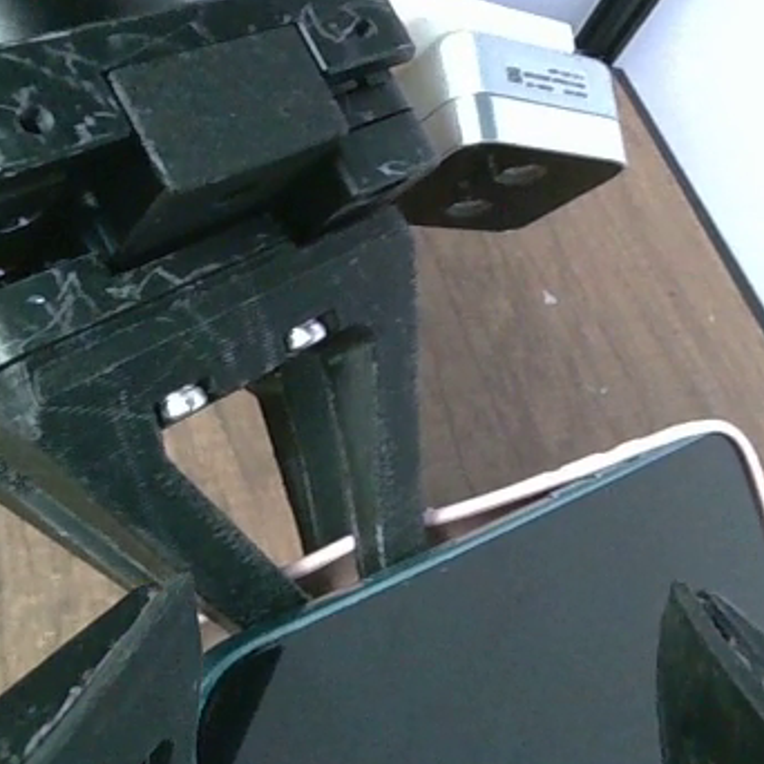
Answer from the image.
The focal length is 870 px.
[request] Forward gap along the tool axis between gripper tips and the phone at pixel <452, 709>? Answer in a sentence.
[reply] The remaining forward travel before the fingers are even with the phone at pixel <452, 709> is 21 mm.
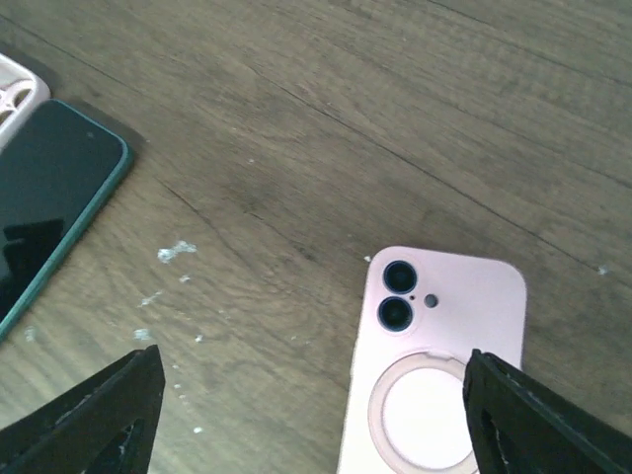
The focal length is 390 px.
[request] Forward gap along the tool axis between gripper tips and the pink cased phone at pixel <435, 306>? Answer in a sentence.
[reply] The remaining forward travel before the fingers are even with the pink cased phone at pixel <435, 306> is 82 mm.
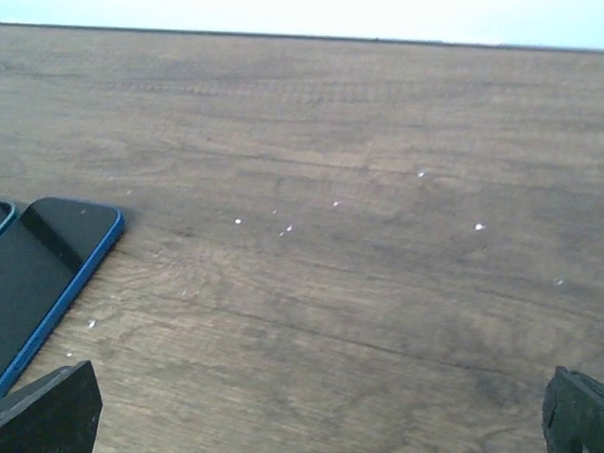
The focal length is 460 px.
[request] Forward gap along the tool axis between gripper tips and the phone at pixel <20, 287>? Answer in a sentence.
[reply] The remaining forward travel before the fingers are even with the phone at pixel <20, 287> is 141 mm.
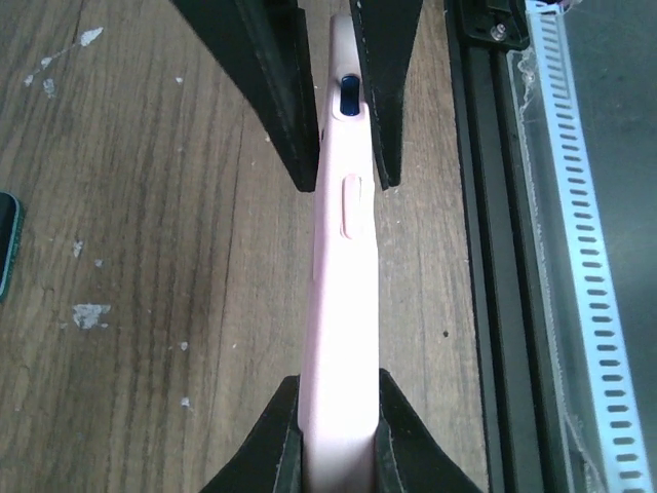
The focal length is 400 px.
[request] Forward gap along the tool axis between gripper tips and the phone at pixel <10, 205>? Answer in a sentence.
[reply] The remaining forward travel before the fingers are even with the phone at pixel <10, 205> is 157 mm.
